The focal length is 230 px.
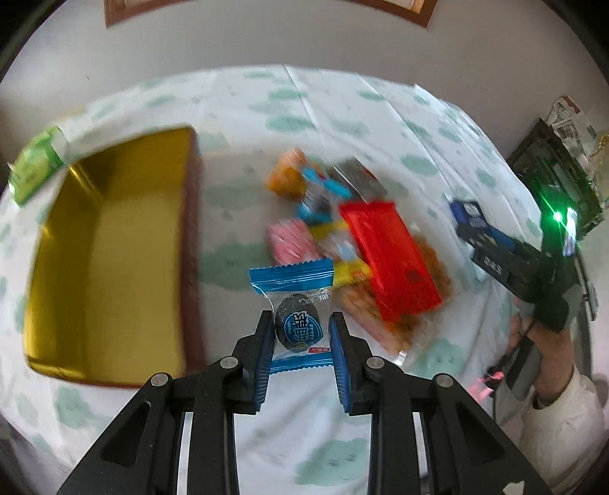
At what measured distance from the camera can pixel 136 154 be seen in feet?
0.639

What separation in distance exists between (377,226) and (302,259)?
73 mm

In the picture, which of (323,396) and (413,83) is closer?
(323,396)

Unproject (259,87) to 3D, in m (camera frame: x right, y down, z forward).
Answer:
(-0.079, -0.309, 0.334)

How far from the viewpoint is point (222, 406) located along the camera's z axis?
56 millimetres

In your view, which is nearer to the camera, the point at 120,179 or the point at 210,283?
the point at 210,283

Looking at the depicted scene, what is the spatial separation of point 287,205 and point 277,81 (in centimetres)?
31.7

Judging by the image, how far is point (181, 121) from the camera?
26.9 centimetres

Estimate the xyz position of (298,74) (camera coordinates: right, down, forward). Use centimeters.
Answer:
(-0.8, -38.9, 38.4)

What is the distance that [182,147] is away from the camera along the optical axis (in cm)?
21.3

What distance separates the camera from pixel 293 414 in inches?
5.77

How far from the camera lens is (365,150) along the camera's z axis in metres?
0.283

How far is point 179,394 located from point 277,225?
0.472ft

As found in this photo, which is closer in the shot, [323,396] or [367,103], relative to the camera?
[323,396]

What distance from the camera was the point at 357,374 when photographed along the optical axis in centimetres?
7.4

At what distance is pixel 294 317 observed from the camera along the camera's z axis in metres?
0.114

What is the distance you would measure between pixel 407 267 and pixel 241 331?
5.51 inches
